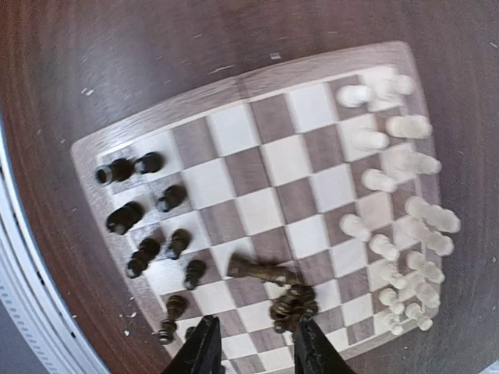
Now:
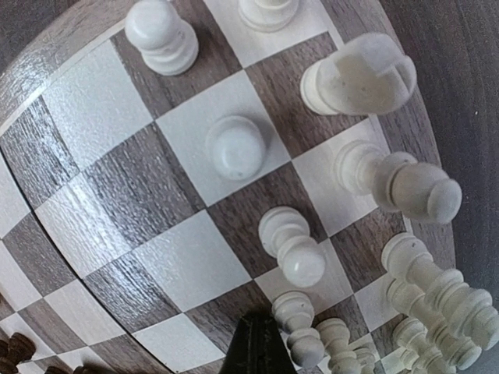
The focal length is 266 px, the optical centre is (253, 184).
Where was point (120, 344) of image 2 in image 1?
[273, 233]
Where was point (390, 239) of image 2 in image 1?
[410, 197]
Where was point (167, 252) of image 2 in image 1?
[325, 179]
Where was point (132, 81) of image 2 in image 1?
[331, 104]
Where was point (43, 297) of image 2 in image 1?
[234, 197]
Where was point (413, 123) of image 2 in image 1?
[425, 148]
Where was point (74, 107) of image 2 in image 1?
[302, 105]
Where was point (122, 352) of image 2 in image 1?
[271, 240]
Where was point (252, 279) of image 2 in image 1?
[354, 200]
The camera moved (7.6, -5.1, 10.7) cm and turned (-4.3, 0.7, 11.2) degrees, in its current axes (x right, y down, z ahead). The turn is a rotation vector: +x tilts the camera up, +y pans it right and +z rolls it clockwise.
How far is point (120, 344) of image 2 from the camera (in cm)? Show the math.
Match in image 1: (273, 233)
Lens distortion: too large to triangulate
Estimated depth: about 9.0 cm
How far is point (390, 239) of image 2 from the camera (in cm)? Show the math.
Match in image 1: (410, 197)
Lens distortion: too large to triangulate
Estimated depth: about 9.1 cm
